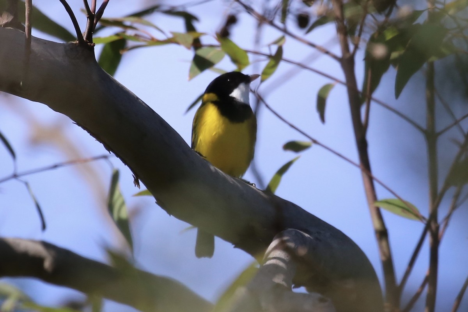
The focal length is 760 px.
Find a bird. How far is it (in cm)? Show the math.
Pixel: (225, 135)
Opposite edges: (206, 257), (233, 71)
Apparent size = √((233 - 206)² + (257 - 71)²) = 188 px
Real size ≈ 16.7 cm
Depth = focal length × real size / apparent size = 760 × 16.7 / 188 = 67.5 cm
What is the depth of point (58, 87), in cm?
41.5
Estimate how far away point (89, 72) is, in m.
0.42
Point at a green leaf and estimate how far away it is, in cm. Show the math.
Pixel: (119, 209)
Opposite edges: (112, 171), (132, 251)
Apparent size = √((132 - 112)² + (251 - 171)²) = 82 px
Real size ≈ 6.2 cm
Depth = focal length × real size / apparent size = 760 × 6.2 / 82 = 57.5 cm
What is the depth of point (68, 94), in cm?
41.6
